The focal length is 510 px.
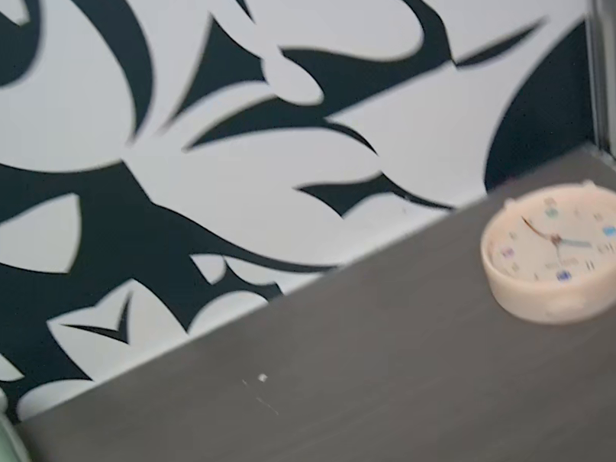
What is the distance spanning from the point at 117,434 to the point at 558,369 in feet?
1.432

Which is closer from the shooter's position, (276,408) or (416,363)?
(416,363)

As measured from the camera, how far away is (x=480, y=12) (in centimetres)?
49.6

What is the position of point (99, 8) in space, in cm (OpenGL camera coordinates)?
(-15.9, 16.1, -49.8)

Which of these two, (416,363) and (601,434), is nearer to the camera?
(601,434)

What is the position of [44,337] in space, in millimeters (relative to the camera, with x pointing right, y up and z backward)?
(-280, -117, -631)

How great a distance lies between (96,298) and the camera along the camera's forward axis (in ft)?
2.017

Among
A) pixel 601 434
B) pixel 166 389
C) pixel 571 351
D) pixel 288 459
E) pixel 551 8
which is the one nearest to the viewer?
pixel 601 434

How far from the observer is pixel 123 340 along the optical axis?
0.636 meters

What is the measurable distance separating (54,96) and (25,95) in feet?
0.073

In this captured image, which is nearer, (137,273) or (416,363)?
(416,363)

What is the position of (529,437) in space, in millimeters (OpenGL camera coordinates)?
(149, -130, -311)

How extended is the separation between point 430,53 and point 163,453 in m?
0.430

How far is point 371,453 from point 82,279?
14.94 inches

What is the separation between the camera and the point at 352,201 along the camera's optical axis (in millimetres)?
570

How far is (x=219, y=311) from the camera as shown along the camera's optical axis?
0.622m

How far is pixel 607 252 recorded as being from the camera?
0.360 metres

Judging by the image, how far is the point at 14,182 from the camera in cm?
56.0

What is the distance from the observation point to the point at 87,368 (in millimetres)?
648

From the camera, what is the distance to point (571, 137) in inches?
21.48

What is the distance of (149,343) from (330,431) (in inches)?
12.10

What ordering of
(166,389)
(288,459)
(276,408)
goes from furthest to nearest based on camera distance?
(166,389)
(276,408)
(288,459)

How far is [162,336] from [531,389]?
1.438 ft
